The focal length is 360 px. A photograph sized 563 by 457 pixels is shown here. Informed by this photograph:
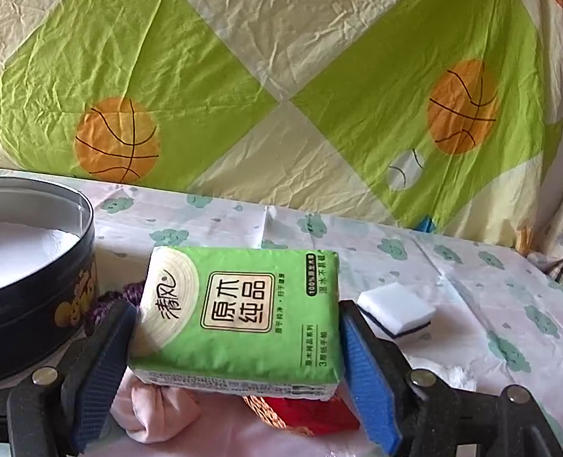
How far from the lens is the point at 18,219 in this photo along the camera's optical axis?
0.332 metres

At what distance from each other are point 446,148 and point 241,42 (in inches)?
14.04

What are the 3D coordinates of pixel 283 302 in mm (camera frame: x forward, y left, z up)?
(110, -1, -23)

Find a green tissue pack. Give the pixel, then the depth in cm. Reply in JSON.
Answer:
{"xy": [240, 312], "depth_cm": 10.7}

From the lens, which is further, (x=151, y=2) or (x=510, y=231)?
(x=510, y=231)

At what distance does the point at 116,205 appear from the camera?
0.472 m

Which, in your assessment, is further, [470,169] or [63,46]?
[470,169]

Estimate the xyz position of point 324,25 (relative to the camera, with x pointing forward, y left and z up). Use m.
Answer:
(0.439, -0.069, 0.283)

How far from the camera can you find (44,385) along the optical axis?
0.206 feet

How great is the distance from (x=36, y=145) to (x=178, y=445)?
1.809ft

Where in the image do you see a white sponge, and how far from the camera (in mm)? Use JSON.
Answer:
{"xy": [398, 312], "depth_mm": 287}

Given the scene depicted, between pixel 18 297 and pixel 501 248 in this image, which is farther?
pixel 501 248

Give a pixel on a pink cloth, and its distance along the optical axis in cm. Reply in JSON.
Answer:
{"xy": [159, 410], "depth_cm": 16.0}

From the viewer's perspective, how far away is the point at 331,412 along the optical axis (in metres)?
0.178

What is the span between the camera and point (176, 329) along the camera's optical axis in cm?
10.3

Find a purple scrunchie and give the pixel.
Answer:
(133, 291)

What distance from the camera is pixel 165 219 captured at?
1.491 ft

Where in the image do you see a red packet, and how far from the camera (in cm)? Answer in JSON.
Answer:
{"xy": [309, 416], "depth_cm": 16.6}

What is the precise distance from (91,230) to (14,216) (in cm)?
18.3

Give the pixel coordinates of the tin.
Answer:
(21,272)

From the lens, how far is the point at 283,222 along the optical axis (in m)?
0.507

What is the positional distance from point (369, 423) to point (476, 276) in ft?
1.429

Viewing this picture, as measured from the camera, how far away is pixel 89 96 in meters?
0.456
